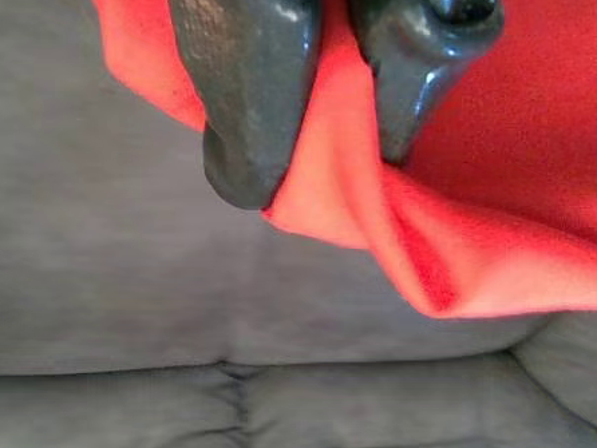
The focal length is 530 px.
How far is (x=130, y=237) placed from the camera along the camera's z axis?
0.478 meters

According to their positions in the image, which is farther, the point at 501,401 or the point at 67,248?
the point at 501,401

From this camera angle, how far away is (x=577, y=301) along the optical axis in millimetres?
76

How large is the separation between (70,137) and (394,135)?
0.382 m

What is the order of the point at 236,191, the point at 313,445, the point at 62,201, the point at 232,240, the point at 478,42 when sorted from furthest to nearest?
the point at 313,445 → the point at 232,240 → the point at 62,201 → the point at 236,191 → the point at 478,42

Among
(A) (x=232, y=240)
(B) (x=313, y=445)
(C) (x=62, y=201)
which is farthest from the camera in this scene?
(B) (x=313, y=445)

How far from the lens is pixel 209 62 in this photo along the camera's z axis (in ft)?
0.193

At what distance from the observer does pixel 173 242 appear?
49.6 centimetres

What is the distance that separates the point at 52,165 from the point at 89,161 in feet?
0.088

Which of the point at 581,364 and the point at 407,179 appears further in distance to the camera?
the point at 581,364

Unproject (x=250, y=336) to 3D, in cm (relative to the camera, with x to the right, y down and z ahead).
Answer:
(-6.3, 14.9, 70.0)

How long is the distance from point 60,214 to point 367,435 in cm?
53.7

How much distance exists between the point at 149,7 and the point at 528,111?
0.068 meters

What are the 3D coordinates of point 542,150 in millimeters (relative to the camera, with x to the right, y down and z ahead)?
(43, -13, 93)

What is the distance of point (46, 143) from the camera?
0.394 m

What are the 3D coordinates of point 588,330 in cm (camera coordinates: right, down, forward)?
(42.8, 15.8, 78.2)

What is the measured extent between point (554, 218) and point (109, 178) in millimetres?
395

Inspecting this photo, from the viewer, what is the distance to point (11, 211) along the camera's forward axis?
16.94 inches

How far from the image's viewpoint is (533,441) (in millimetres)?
813

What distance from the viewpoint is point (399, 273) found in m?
0.071

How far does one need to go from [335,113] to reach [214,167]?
0.026 meters

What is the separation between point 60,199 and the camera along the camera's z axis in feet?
1.414

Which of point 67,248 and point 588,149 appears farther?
point 67,248
